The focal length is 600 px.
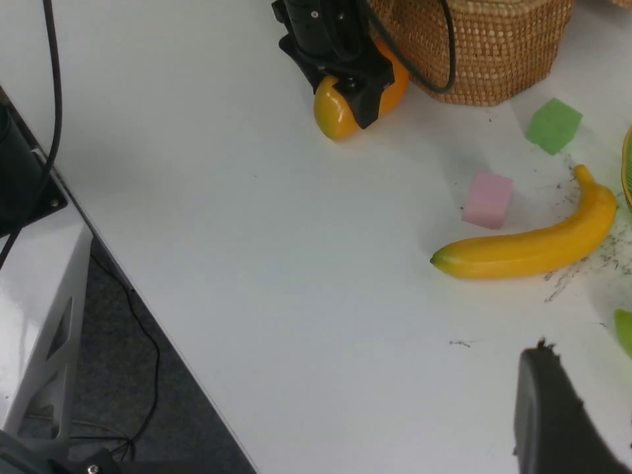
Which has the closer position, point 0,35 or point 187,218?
point 187,218

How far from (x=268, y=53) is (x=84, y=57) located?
0.206m

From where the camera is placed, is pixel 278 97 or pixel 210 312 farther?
pixel 278 97

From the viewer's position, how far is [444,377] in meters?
0.458

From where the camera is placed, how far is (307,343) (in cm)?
48.2

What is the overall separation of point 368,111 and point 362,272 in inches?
5.87

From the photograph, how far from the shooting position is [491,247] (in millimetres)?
490

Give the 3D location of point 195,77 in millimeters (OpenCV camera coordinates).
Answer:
(-131, -176, 676)

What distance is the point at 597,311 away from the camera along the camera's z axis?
1.590 feet

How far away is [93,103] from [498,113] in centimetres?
42.8

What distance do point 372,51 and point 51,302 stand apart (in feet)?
1.174

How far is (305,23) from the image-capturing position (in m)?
0.484

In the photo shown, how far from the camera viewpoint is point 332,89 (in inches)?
21.23

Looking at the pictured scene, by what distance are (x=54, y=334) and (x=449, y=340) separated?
0.358m

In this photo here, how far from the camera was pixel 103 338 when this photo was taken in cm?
132.0

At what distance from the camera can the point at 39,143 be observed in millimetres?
629

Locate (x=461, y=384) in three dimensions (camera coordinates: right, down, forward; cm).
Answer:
(11.2, 11.5, 45.4)

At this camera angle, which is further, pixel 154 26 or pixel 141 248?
pixel 154 26

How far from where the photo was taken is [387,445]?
1.415 feet

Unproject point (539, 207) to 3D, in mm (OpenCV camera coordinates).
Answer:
(211, -28, 550)

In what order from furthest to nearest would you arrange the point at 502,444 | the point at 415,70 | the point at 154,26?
the point at 154,26
the point at 415,70
the point at 502,444

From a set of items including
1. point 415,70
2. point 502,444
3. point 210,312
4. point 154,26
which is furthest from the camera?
point 154,26

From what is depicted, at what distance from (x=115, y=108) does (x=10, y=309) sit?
23.1 cm
